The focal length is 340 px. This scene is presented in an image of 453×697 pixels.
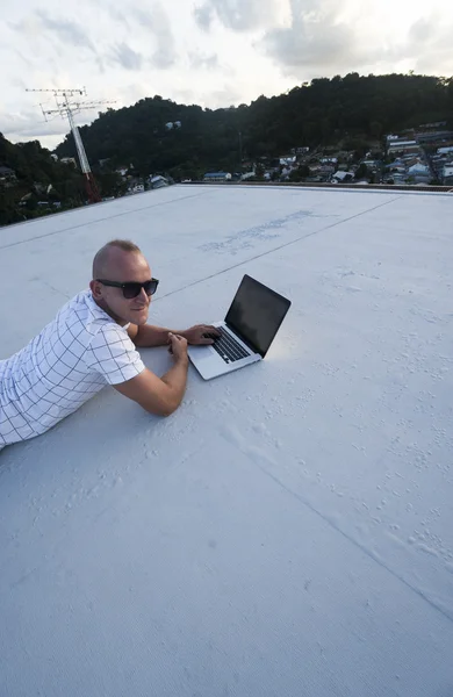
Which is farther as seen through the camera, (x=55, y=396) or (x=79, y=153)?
(x=79, y=153)

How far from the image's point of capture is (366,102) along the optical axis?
1265 inches

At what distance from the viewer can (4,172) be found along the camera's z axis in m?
27.6

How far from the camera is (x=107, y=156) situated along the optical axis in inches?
1427

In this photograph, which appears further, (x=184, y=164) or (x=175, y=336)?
(x=184, y=164)

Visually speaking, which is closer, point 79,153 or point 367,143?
point 79,153

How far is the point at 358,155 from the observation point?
1118 inches

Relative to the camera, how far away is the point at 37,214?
21.6 meters

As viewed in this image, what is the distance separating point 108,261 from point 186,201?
13.6ft

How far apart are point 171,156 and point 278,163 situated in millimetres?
10410

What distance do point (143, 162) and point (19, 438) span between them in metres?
39.5

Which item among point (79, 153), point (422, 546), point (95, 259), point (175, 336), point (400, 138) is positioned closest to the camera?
point (422, 546)

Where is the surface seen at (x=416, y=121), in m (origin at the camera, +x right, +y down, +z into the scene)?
(17.03, -20.36, 30.83)

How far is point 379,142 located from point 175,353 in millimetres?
37232

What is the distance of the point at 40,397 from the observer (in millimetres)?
1155

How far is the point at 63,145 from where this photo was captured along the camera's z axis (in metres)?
40.0

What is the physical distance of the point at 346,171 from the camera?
24.5m

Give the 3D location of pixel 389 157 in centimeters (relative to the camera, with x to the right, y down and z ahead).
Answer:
(1216, -1424, 2562)

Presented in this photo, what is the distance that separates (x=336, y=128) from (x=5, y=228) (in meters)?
37.9

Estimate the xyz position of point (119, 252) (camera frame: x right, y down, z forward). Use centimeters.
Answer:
(-34, -30, 109)

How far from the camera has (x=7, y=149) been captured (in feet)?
90.1

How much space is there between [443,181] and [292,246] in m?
19.3

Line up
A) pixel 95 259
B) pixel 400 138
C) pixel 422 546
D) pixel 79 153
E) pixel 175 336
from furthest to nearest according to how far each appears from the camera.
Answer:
pixel 400 138, pixel 79 153, pixel 175 336, pixel 95 259, pixel 422 546
